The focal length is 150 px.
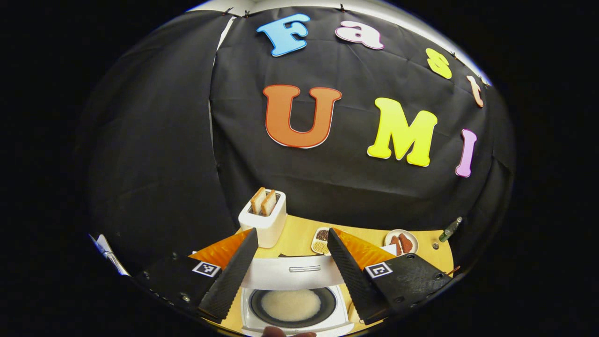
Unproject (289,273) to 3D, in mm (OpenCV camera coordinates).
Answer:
(-9, 121, 122)

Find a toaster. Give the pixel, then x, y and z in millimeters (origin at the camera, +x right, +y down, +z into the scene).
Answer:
(263,219), at (-106, 165, 418)

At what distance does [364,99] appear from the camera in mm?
476

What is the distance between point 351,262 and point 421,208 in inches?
30.26

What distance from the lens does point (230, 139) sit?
617mm

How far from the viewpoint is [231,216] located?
2.751 ft

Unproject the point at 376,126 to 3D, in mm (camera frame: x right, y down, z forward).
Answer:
(309, -198, 508)

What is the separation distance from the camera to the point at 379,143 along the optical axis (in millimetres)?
530

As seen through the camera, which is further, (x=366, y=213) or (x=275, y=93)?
(x=366, y=213)

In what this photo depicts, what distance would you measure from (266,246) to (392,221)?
0.629m

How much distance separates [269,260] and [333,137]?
53.1 centimetres

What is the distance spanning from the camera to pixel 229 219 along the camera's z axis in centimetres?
82.5

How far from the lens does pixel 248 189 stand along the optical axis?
0.755m

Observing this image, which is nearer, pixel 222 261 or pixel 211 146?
pixel 222 261

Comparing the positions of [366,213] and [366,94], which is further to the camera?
[366,213]

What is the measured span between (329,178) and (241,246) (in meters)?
0.551

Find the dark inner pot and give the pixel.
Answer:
[291,305]

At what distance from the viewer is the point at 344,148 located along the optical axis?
571 millimetres

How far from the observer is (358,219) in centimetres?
67.0
